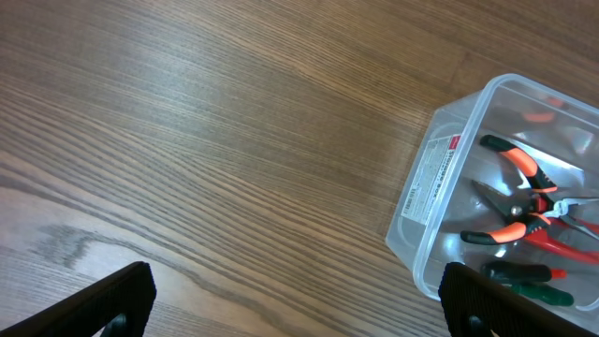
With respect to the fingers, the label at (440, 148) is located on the right.
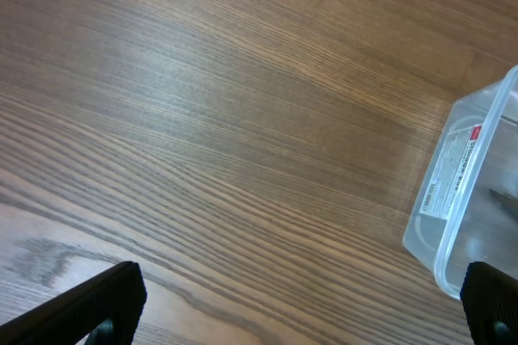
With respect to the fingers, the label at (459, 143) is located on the right.
